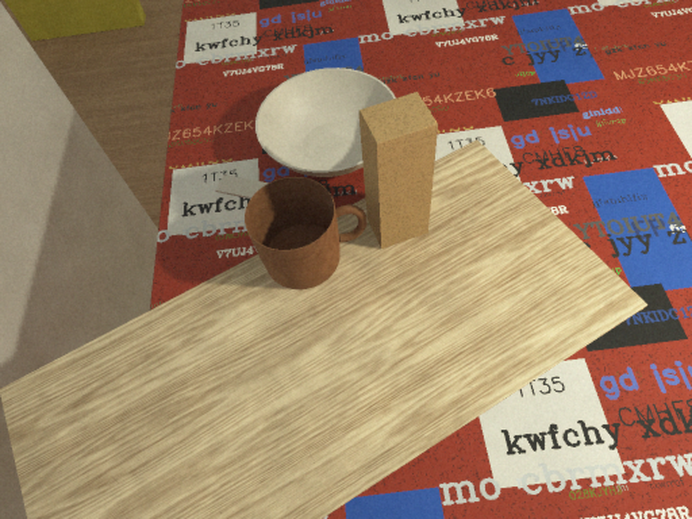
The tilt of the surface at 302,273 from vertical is 2°.
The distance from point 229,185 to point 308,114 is 15.3 cm.
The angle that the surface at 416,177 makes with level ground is 90°.
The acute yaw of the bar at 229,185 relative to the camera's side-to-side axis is 17°.
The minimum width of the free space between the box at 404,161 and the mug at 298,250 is 1.0 cm.
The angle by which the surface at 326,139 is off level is 0°.
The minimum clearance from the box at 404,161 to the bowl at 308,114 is 4.2 cm.
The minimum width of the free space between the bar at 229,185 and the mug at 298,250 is 5.9 cm.
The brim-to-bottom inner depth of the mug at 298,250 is 8.5 cm.
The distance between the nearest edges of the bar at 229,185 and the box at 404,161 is 14.0 cm.
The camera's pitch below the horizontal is 59°.
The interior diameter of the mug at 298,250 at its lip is 9.3 cm.
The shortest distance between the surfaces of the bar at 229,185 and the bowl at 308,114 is 3.4 cm.
